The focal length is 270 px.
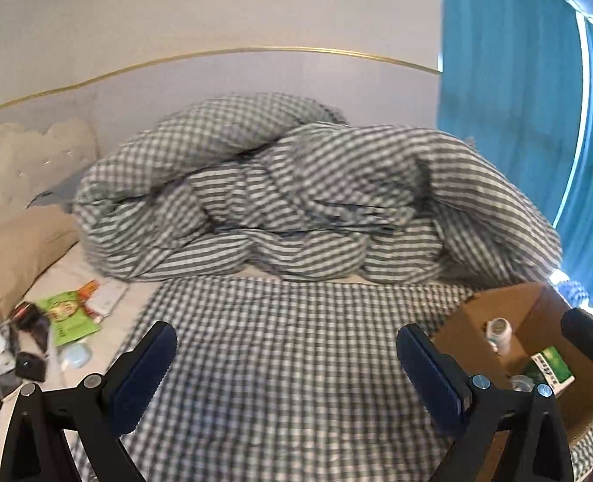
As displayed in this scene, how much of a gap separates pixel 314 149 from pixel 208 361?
42.6cm

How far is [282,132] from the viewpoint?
1.812 ft

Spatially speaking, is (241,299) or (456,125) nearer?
(241,299)

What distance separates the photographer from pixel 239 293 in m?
0.546

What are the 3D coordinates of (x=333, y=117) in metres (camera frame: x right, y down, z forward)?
(0.095, -0.309, 0.620)

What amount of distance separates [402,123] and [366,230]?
989mm

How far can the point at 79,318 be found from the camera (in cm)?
38.8

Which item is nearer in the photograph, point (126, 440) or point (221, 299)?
point (126, 440)

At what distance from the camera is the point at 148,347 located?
83 millimetres

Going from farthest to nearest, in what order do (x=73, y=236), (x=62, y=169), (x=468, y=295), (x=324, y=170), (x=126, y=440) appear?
(x=62, y=169) → (x=73, y=236) → (x=468, y=295) → (x=324, y=170) → (x=126, y=440)

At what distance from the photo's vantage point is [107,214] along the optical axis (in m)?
0.417

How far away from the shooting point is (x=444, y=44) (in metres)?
0.994

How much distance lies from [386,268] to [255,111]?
43.8 centimetres

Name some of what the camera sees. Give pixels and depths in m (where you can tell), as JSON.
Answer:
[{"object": "beige pillow", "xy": [4, 259]}, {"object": "white card", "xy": [109, 299], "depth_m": 0.478}, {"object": "green-and-white carton", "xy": [552, 370]}, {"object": "pale wall", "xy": [209, 16]}, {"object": "small pale round lid", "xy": [76, 355], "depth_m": 0.339}, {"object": "small white bottle", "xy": [499, 333], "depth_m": 0.339}]

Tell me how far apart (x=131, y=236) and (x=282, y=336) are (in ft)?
1.167

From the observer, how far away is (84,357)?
0.345 metres

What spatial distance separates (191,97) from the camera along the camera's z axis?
1168mm

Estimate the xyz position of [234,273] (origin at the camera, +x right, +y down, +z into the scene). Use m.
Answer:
(-0.144, 0.075, 0.611)
